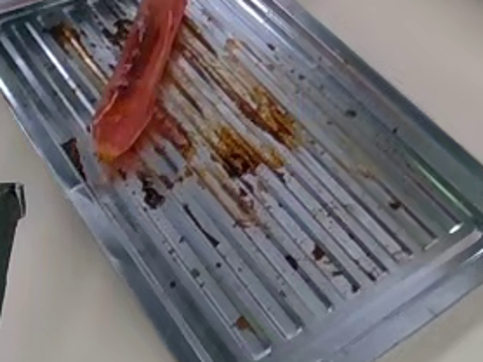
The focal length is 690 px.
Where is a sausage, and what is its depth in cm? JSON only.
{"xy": [127, 105], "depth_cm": 27.8}
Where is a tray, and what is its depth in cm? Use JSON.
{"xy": [294, 221], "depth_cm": 25.9}
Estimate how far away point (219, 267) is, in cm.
24.3
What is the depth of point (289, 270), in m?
0.243
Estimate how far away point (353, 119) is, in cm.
29.6
